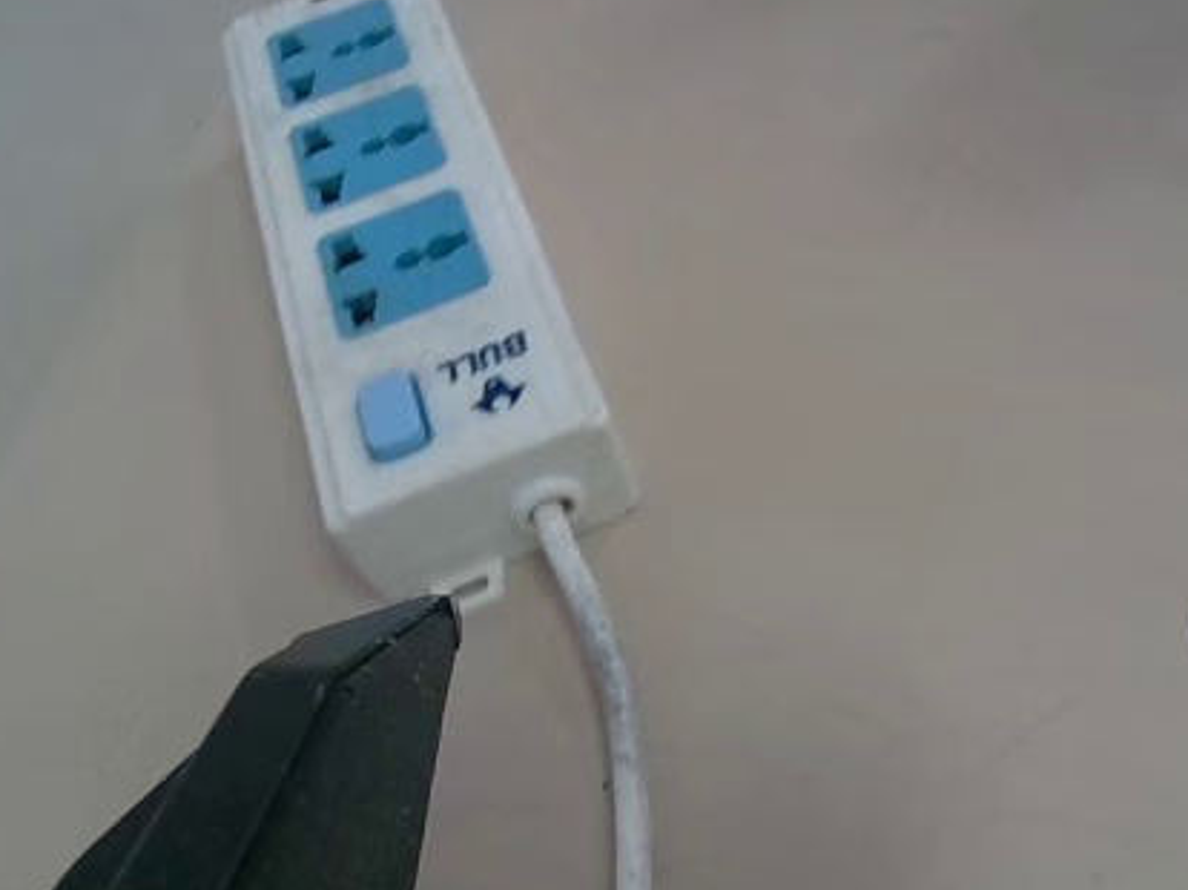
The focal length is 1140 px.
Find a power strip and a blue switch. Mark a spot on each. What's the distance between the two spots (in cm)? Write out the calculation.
Power strip: pixel (451, 406), depth ≈ 21.2 cm
Blue switch: pixel (388, 406), depth ≈ 21.1 cm
Gap in the image plane ≈ 1.2 cm
Depth gap = 21.2 − 21.1 = 0.1 cm
Straight-line distance = √(gap in the image plane² + depth gap²) = √(1.2² + 0.1²) = 1.2 cm
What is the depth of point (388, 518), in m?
0.207
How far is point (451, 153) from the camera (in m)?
0.249
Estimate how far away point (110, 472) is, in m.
0.267
